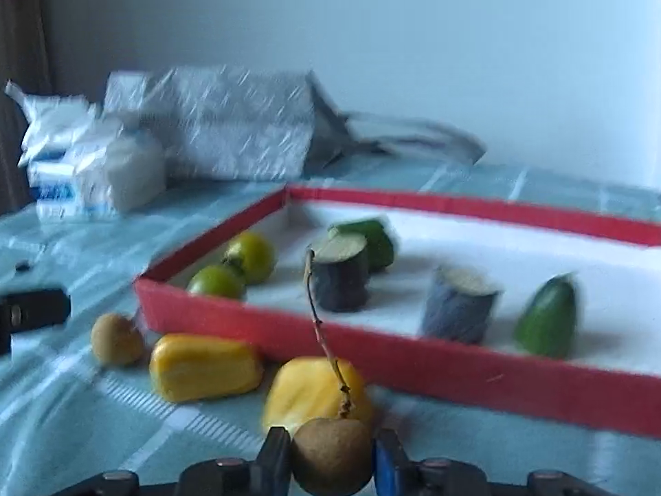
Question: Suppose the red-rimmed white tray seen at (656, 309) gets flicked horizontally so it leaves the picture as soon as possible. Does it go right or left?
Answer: Right.

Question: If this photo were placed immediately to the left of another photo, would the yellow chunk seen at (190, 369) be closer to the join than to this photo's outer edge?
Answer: No.

